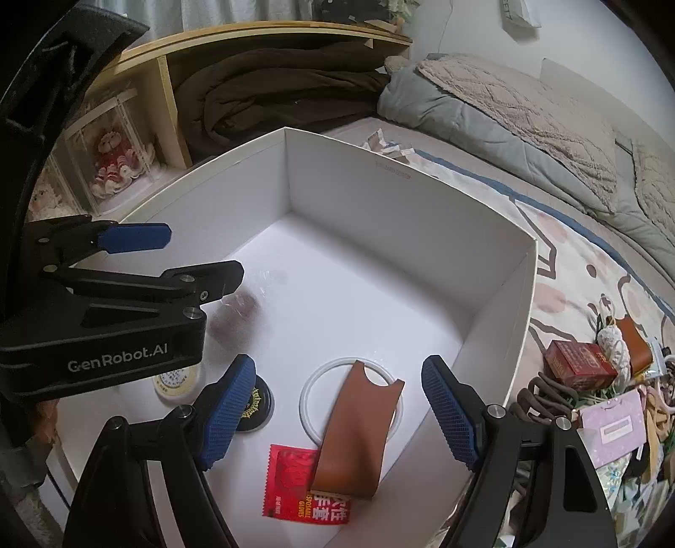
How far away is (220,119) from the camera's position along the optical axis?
0.33 metres

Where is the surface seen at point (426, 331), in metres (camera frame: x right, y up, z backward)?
(0.083, -0.038, -0.238)

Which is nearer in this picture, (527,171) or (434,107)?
(527,171)

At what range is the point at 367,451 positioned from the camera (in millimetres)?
157

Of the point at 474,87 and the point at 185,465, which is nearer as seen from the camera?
the point at 185,465

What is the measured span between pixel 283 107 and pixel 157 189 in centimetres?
28.6

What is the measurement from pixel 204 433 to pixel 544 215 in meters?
0.51

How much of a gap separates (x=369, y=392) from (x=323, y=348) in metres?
0.06

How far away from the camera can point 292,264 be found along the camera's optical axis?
0.903ft

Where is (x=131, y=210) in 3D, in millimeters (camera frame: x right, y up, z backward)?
(-369, 144, -342)

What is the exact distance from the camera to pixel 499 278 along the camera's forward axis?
0.20 meters

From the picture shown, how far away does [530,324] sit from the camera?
0.24m

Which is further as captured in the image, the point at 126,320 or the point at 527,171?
the point at 527,171

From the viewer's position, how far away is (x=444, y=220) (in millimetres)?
205

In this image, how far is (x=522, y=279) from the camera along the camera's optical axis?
0.15 m

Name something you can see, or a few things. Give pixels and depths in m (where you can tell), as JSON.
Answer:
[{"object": "box", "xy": [498, 304], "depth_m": 0.183}, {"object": "pouch", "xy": [359, 430], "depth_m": 0.168}, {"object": "packet", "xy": [291, 485], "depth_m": 0.148}, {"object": "ring", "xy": [308, 386]}, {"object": "bed", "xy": [561, 291], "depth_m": 0.262}]

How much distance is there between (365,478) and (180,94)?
58.7 cm

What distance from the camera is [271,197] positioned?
283mm
